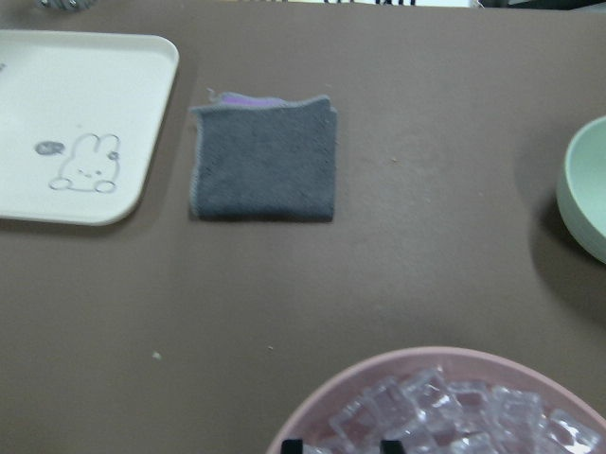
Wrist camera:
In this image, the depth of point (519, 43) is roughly 46.1 centimeters.
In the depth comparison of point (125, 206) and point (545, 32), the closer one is point (125, 206).
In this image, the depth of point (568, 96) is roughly 42.5 centimeters.
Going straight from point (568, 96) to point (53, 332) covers 50.2 centimeters.
